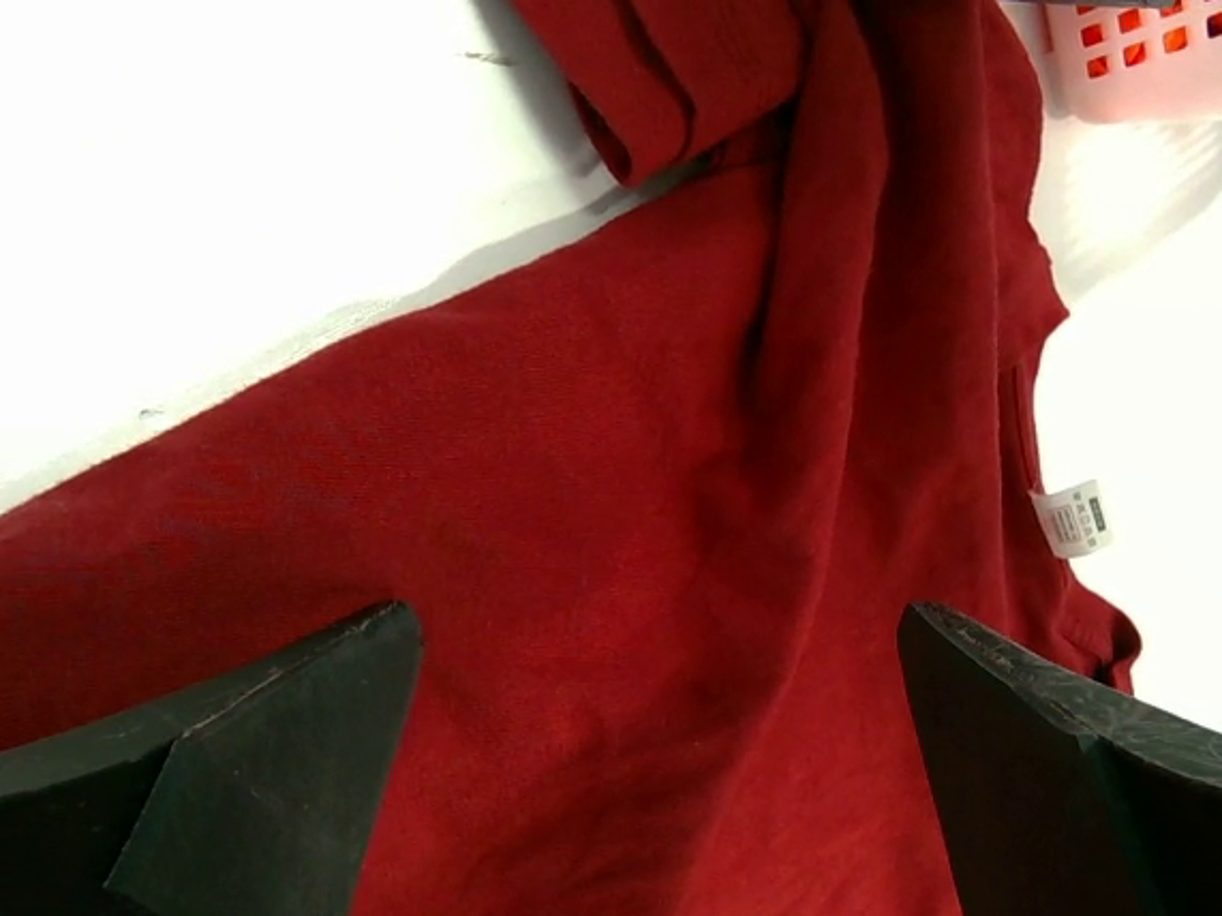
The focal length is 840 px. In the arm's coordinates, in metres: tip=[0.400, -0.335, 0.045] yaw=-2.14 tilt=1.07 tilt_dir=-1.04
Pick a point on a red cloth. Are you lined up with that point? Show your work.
Red cloth: pixel (660, 476)
Going straight down, the gripper lands at: (578, 608)
Error right in the image ≈ 0.020 m
Error up in the image ≈ 0.027 m
Image right, in the arm's axes = (cos(yaw), sin(yaw)) = (cos(-2.14), sin(-2.14)) = (-0.539, -0.842)
Image up, in the arm's axes = (-sin(yaw), cos(yaw)) = (0.842, -0.539)
Move = error right * image right + error up * image up = 0.020 * (-0.539, -0.842) + 0.027 * (0.842, -0.539) = (0.012, -0.031) m
New position = tip + move = (0.400, -0.335) + (0.012, -0.031) = (0.412, -0.366) m
Length of the move = sqrt(0.012^2 + (-0.031)^2) = 0.033 m
Lined up (within 0.02 m)? 0.033 >= 0.02, so no
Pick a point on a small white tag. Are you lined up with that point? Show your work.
Small white tag: pixel (1073, 518)
Going straight down, the gripper lands at: (578, 608)
Error right in the image ≈ 0.187 m
Error up in the image ≈ 0.019 m
Image right, in the arm's axes = (cos(yaw), sin(yaw)) = (cos(-2.14), sin(-2.14)) = (-0.539, -0.842)
Image up, in the arm's axes = (-sin(yaw), cos(yaw)) = (0.842, -0.539)
Move = error right * image right + error up * image up = 0.187 * (-0.539, -0.842) + 0.019 * (0.842, -0.539) = (-0.085, -0.168) m
New position = tip + move = (0.400, -0.335) + (-0.085, -0.168) = (0.315, -0.503) m
Length of the move = sqrt((-0.085)^2 + (-0.168)^2) = 0.188 m
Lined up (within 0.02 m)? 0.188 >= 0.02, so no
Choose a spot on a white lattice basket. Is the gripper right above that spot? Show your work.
White lattice basket: pixel (1197, 58)
Going straight down, the gripper lands at: (578, 608)
Error right in the image ≈ 0.200 m
Error up in the image ≈ 0.164 m
Image right, in the arm's axes = (cos(yaw), sin(yaw)) = (cos(-2.14), sin(-2.14)) = (-0.539, -0.842)
Image up, in the arm's axes = (-sin(yaw), cos(yaw)) = (0.842, -0.539)
Move = error right * image right + error up * image up = 0.200 * (-0.539, -0.842) + 0.164 * (0.842, -0.539) = (0.030, -0.257) m
New position = tip + move = (0.400, -0.335) + (0.030, -0.257) = (0.430, -0.592) m
Length of the move = sqrt(0.030^2 + (-0.257)^2) = 0.259 m
Lined up (within 0.02 m)? 0.259 >= 0.02, so no
